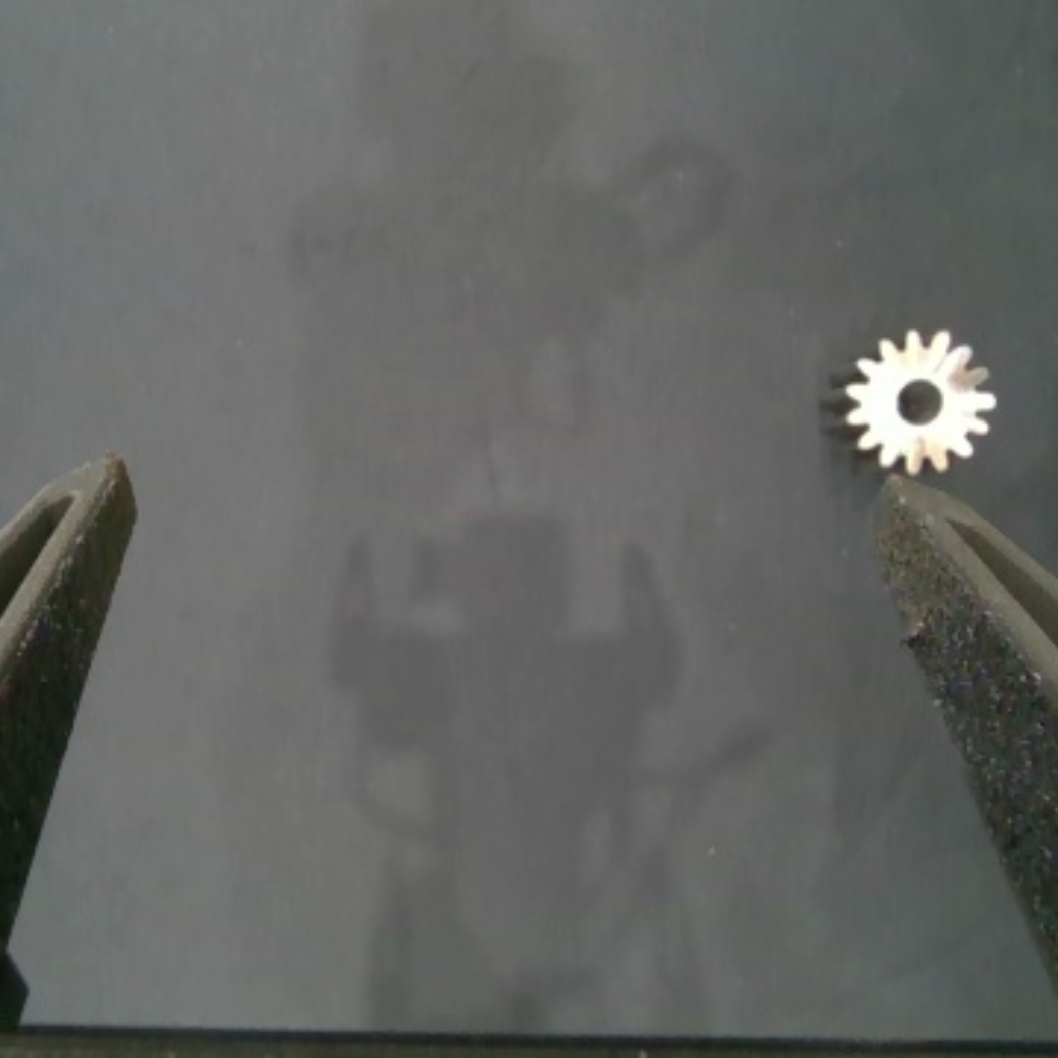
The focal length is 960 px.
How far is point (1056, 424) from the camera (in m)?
0.360
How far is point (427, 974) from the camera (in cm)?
39.1
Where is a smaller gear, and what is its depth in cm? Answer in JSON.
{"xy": [915, 401], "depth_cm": 35.3}
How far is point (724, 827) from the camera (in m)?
0.378
